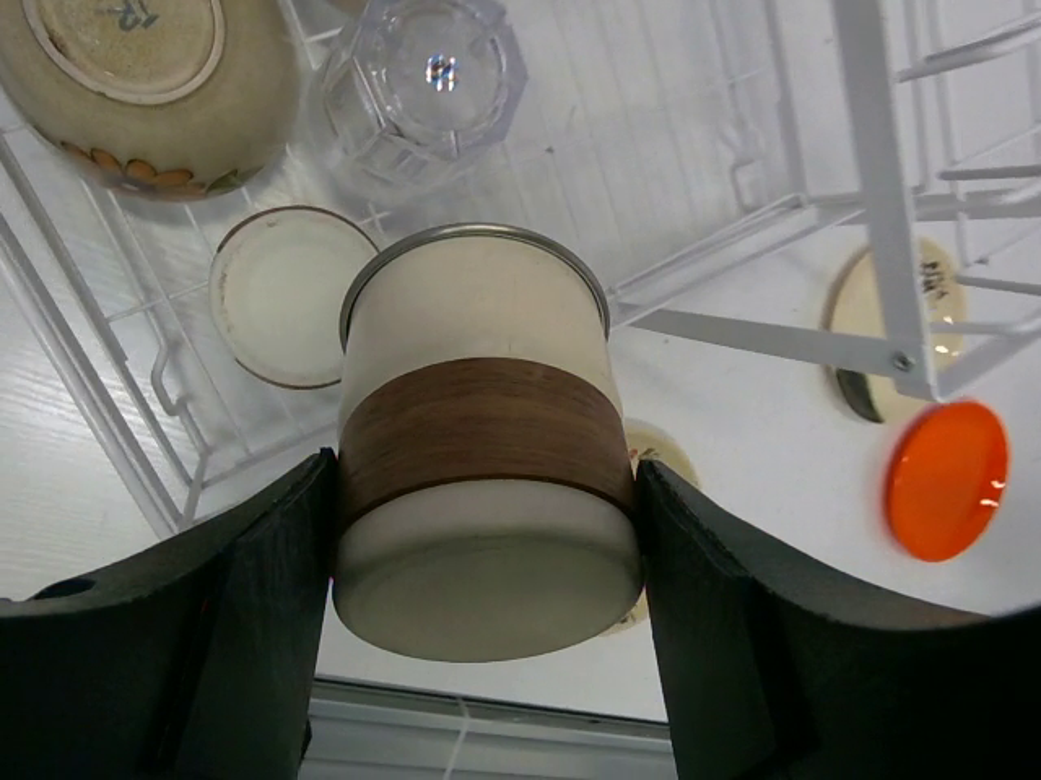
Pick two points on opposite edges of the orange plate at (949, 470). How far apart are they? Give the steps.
True size ≈ 15.0 cm
Edge pixels: (922, 557), (969, 402)
Size in pixels = sqrt((969 - 922)^2 + (557 - 402)^2) = 162 px
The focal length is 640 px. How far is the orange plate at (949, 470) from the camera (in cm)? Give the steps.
Distance = focal length * true size / size in pixels = 640 * 15.0 / 162 = 59.3 cm
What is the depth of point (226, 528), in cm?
10.0
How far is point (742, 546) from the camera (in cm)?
9.1
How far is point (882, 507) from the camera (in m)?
0.567
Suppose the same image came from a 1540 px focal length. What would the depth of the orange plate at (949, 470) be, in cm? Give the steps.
Distance = focal length * true size / size in pixels = 1540 * 15.0 / 162 = 142.6 cm
